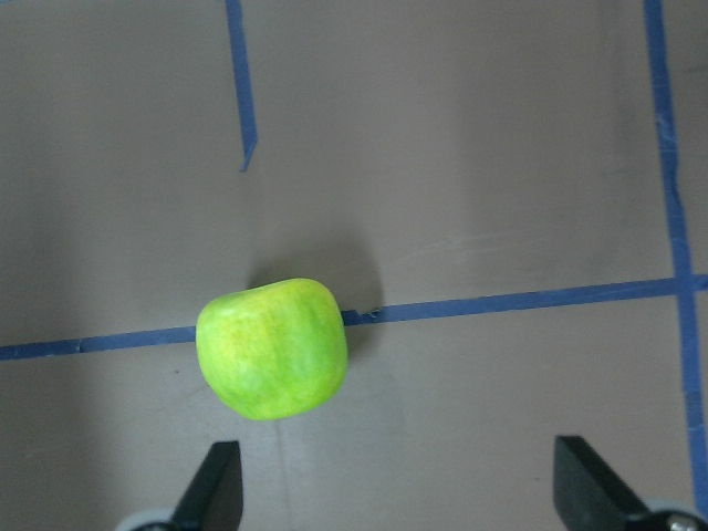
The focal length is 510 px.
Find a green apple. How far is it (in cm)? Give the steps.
Position in the image: (271, 343)
Edges: (201, 369), (344, 334)
Apparent span = sqrt((344 - 201)^2 + (369 - 334)^2) = 147 px
Physical span ≈ 7.7 cm
Depth = focal length * physical span / apparent span = 510 * 7.7 / 147 = 26.7 cm
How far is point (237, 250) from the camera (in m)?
0.33
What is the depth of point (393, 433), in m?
0.32
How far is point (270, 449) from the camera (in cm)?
33.5
